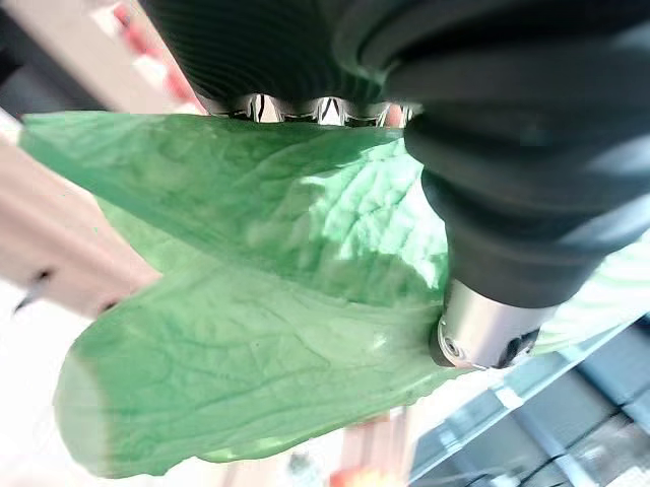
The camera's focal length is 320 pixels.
<question>Of the two, the spot at (145, 377) and the spot at (587, 189), which is closest to the camera?</question>
<answer>The spot at (587, 189).</answer>
<question>From this vantage point, how far off is the spot at (438, 303)? A rough figure will do.</question>
<answer>Roughly 10 centimetres.</answer>
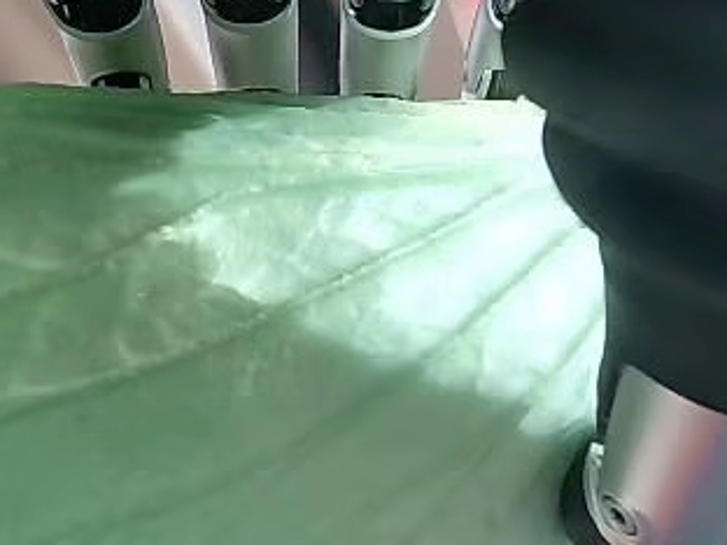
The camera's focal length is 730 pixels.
<question>Of the two, the spot at (175, 459) and the spot at (620, 301), which is closest to the camera?</question>
<answer>The spot at (620, 301).</answer>
<question>From this vantage point, how far off is the spot at (644, 373)? A rough figure will do.</question>
<answer>Roughly 9 centimetres.</answer>
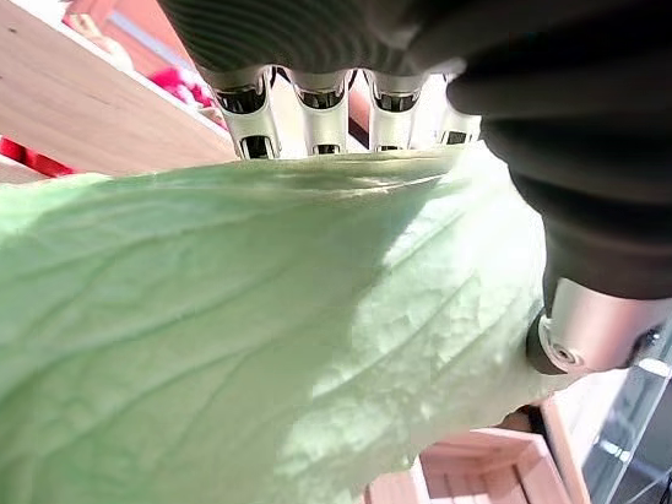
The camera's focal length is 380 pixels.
<question>Of the two, the spot at (250, 437) and the spot at (397, 91), which is closest to the camera?</question>
<answer>The spot at (250, 437).</answer>
<question>From this vantage point, how far off is the spot at (74, 309)? A rough figure will do.</question>
<answer>Roughly 9 centimetres.</answer>
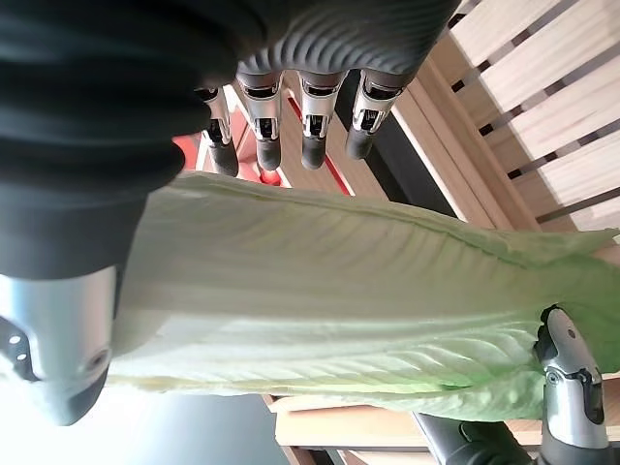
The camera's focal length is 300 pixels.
<question>Of the two, the spot at (393, 300) and the spot at (512, 411), which is closest to the camera?</question>
<answer>The spot at (393, 300).</answer>
<question>From this vantage point, how far off is the spot at (415, 350)? A rough figure will do.</question>
<answer>Roughly 16 centimetres.</answer>
